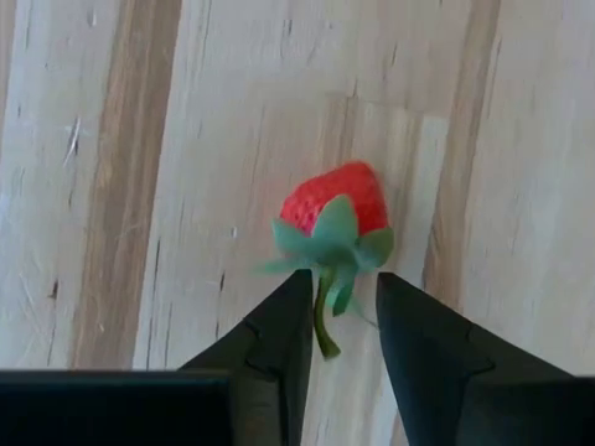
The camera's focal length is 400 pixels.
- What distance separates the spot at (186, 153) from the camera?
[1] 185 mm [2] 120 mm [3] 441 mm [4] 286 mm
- 2
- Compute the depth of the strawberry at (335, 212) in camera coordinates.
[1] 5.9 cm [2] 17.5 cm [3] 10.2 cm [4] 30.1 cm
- 3
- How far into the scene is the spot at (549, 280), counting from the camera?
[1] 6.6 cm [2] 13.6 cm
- 2
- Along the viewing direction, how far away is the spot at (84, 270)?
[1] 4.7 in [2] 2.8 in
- 1
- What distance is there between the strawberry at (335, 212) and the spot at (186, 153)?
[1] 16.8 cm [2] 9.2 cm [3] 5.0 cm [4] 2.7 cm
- 3
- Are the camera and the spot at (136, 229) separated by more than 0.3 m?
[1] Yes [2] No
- 2
